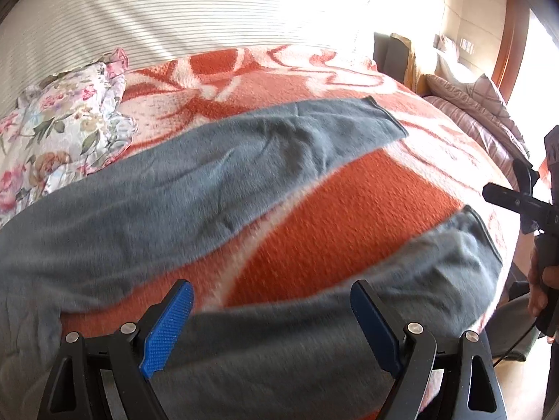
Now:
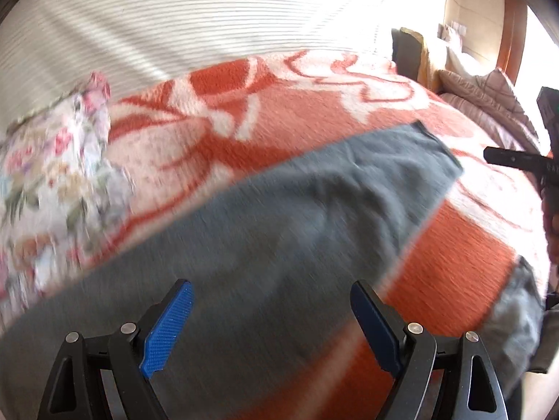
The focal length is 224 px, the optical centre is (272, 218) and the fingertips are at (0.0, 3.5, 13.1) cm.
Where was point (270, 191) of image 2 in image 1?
[229, 127]
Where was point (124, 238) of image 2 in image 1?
[123, 156]
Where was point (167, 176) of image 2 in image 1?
[162, 123]
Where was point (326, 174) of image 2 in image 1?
[271, 119]
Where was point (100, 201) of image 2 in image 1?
[110, 134]
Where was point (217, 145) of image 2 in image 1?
[201, 104]
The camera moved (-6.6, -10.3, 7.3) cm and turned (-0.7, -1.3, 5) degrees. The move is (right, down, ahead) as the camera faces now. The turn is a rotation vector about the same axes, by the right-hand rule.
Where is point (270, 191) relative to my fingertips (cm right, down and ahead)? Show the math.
Same point in image 1: (229, 127)
Lens distortion: too large to triangulate
Depth by eye ≈ 23.5 cm
Right of the camera = (x - centre x) * depth / focal length = (270 - 272) * 23.5 / 224 = -0.2 cm
Down from the camera = (y - centre y) * depth / focal length = (191 - 218) * 23.5 / 224 = -2.8 cm
From the fingertips = (right, down, depth) - fingertips = (-0.2, -2.8, 23.5) - (0.0, 3.5, 13.1) = (-0.2, -6.3, 10.4) cm
Would the fingertips close on that exact spot? no
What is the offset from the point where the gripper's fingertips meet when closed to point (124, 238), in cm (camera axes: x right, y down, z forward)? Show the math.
Same point in image 1: (123, 156)
Lens distortion: too large to triangulate
Depth by eye ≈ 22.1 cm
Right of the camera ≈ -17.3 cm
Down from the camera ≈ 2.3 cm
From the fingertips = (right, down, depth) - fingertips = (-17.3, 2.3, 22.1) - (0.0, 3.5, 13.1) = (-17.3, -1.2, 9.0) cm
Would the fingertips close on that exact spot? no
